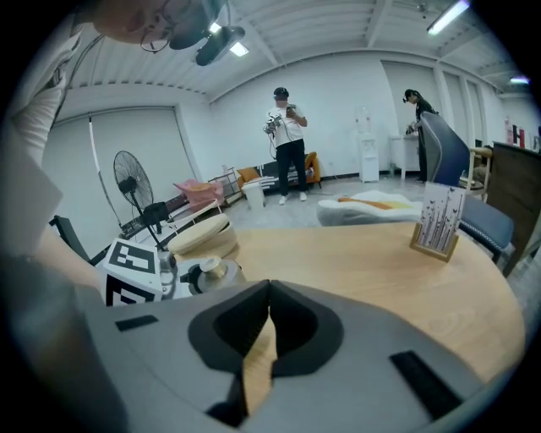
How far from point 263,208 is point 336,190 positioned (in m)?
1.25

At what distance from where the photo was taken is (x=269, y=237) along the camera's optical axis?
16.14 inches

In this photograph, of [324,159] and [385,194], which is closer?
[385,194]

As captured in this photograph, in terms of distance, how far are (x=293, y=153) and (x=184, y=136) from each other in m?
2.39

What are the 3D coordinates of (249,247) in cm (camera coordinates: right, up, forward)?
(-7.4, -9.5, 38.9)

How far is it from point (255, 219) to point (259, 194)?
47.4 cm

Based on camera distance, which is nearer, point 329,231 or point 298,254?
point 298,254

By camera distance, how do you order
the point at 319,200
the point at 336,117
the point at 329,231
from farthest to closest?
the point at 336,117 → the point at 319,200 → the point at 329,231

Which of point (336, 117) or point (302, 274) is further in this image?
point (336, 117)

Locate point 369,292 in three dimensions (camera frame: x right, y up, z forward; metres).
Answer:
(0.169, -0.131, 0.171)

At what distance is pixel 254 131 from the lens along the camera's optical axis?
2684 mm

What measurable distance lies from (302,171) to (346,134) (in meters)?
1.52

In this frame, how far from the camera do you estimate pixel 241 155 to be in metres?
3.05

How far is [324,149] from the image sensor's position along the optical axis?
8.008 ft

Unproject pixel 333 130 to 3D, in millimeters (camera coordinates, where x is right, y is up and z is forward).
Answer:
(1249, 1800, 2196)

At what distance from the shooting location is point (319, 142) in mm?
2408

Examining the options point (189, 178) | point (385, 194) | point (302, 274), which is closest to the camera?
point (302, 274)

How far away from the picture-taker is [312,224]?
126.1cm

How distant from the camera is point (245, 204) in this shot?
8.410 ft

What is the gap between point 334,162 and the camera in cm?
249.6

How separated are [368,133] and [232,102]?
122.18 inches

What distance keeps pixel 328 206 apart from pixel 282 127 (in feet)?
4.62

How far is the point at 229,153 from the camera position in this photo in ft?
10.21
